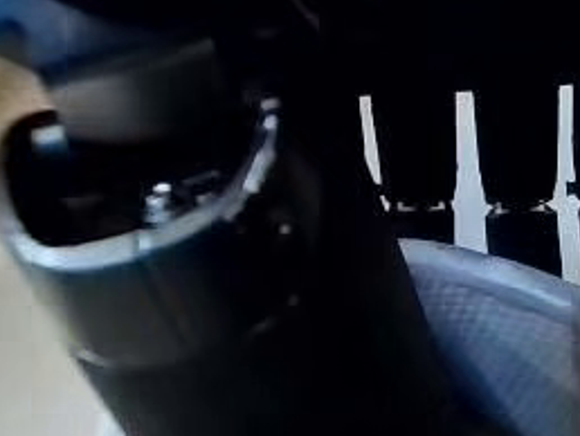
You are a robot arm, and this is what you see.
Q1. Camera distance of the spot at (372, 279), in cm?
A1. Roughly 6.6 cm

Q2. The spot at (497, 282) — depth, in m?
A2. Roughly 0.091 m

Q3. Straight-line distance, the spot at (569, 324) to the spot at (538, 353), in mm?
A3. Roughly 6 mm

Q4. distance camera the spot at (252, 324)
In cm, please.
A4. Roughly 6.2 cm

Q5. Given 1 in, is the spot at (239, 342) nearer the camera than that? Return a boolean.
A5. False

